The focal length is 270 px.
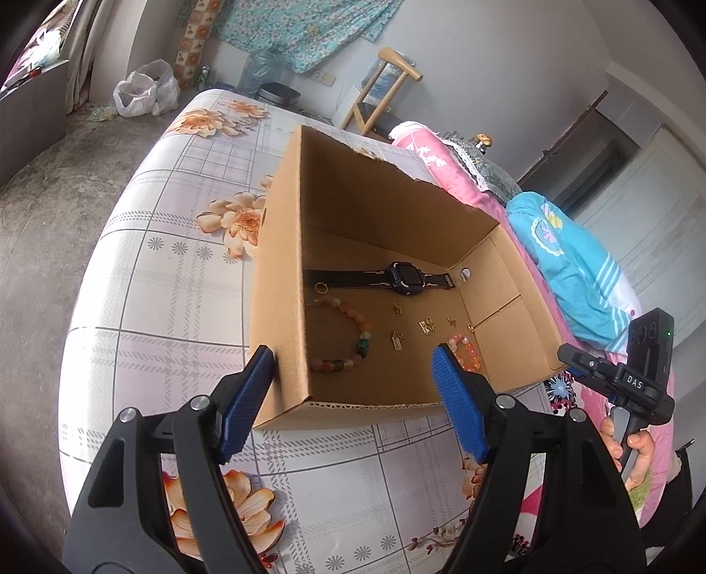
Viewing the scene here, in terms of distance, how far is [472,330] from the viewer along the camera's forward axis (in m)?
0.347

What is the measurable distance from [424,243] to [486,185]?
0.575 m

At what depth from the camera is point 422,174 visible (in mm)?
607

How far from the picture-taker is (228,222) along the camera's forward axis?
25.0 centimetres

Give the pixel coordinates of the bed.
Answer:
(146, 283)

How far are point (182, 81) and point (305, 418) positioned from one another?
6.441ft

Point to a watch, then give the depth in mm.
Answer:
(399,273), 315 mm

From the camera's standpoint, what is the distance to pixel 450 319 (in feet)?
1.107

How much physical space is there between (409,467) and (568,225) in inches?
37.55

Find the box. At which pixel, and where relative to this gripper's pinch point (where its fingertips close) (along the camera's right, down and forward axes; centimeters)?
(283, 283), offset (-3.7, -3.4, 0.6)

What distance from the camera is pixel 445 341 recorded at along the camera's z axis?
1.015 ft

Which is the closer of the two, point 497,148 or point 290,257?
point 290,257

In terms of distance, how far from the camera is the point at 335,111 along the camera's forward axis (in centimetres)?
179.9

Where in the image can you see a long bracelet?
(353, 340)

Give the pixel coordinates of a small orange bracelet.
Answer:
(466, 353)

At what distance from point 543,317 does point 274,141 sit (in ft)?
1.527

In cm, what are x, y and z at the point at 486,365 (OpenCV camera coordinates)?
(17.6, 11.3, 32.0)

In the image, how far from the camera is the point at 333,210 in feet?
0.939

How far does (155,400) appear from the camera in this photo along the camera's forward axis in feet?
0.426

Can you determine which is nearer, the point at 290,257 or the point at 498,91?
the point at 290,257

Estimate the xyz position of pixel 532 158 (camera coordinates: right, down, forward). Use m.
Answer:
(1.832, -1.258, 2.137)

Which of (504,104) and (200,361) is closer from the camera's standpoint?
(200,361)
